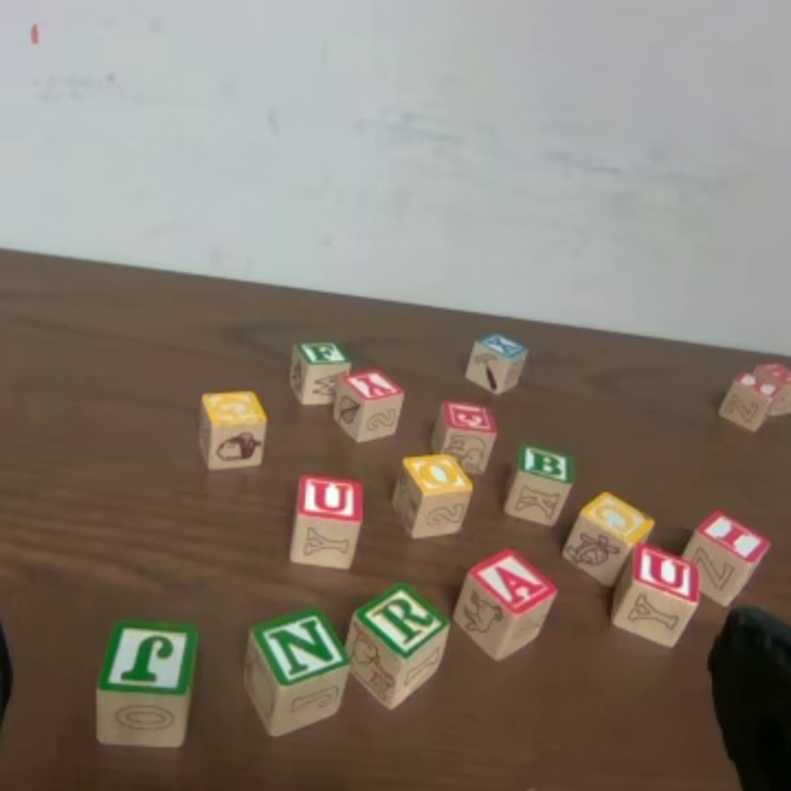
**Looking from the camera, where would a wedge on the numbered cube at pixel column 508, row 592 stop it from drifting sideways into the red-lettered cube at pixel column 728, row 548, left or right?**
right

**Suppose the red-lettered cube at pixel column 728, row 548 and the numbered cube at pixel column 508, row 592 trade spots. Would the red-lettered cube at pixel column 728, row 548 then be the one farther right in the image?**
no

